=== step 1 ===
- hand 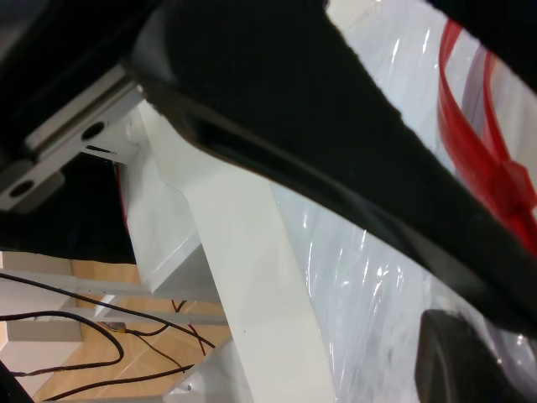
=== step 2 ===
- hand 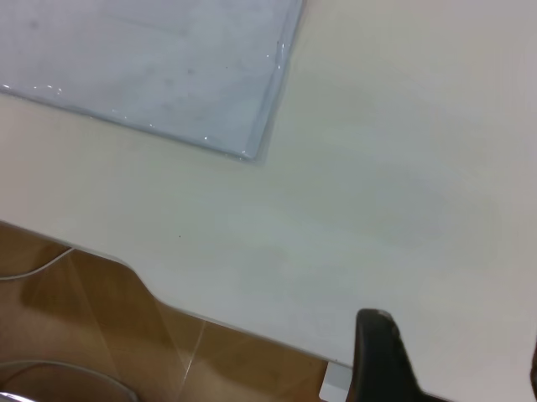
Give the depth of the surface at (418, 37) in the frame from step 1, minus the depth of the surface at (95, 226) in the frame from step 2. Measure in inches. -6.0 in.
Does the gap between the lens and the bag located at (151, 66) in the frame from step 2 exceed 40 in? No.
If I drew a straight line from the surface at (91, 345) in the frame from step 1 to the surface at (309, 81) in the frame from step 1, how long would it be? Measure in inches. About 86.4 in.
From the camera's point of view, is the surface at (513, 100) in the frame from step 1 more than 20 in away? No.
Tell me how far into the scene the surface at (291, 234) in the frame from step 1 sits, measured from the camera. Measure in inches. About 14.1 in.
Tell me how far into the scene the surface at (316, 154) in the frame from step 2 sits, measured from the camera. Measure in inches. About 19.3 in.
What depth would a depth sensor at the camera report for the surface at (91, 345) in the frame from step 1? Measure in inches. About 81.6 in.
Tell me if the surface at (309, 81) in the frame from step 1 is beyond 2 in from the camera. Yes.
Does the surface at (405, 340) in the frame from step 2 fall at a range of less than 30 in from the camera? Yes.
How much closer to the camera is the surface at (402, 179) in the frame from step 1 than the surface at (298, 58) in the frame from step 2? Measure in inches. 17.5 in.
